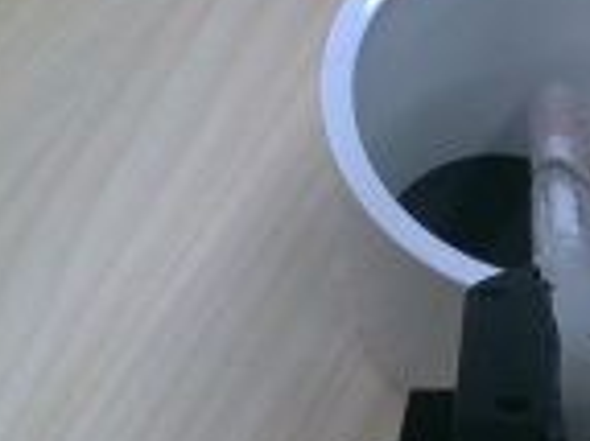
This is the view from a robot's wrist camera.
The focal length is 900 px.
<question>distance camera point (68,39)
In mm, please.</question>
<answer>296</answer>
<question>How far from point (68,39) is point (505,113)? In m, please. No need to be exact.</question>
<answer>0.14</answer>
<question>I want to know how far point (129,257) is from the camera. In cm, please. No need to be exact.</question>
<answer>26</answer>
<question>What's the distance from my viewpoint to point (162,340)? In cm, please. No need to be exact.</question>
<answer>25</answer>
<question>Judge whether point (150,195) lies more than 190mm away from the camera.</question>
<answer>yes</answer>
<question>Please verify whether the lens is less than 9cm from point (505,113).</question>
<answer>no</answer>
